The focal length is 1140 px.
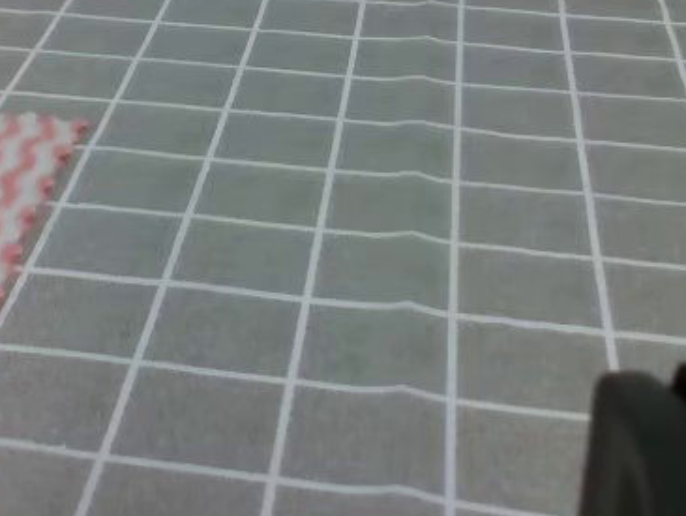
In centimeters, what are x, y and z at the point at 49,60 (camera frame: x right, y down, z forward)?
(-11.0, -7.4, 41.9)

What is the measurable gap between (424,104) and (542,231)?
0.08 meters

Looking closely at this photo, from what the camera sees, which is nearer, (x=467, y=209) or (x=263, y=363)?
(x=263, y=363)

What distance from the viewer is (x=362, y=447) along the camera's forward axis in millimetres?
275

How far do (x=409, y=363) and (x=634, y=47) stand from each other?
211 millimetres

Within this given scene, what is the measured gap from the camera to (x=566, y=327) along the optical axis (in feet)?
1.04

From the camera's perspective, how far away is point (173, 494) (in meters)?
0.26

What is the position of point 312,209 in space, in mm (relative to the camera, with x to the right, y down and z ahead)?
(-9, -15, 353)

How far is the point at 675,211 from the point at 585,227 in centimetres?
3.2

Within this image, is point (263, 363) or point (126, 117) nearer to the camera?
point (263, 363)

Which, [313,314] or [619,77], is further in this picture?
[619,77]

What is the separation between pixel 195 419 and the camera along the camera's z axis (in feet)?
0.91

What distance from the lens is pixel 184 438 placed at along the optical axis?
27.2cm

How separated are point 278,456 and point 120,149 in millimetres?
144

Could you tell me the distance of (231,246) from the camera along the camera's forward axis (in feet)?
1.10

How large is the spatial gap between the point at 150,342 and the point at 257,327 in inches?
1.14

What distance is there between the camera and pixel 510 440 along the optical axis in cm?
28.3

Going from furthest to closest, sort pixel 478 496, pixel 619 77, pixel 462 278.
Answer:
pixel 619 77, pixel 462 278, pixel 478 496

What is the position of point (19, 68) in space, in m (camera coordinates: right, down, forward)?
(-0.120, -0.070, 0.413)

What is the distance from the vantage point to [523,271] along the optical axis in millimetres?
336

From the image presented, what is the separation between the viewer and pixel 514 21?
468 millimetres

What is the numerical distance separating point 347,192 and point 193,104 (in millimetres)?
75

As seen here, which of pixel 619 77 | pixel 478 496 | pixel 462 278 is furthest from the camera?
pixel 619 77
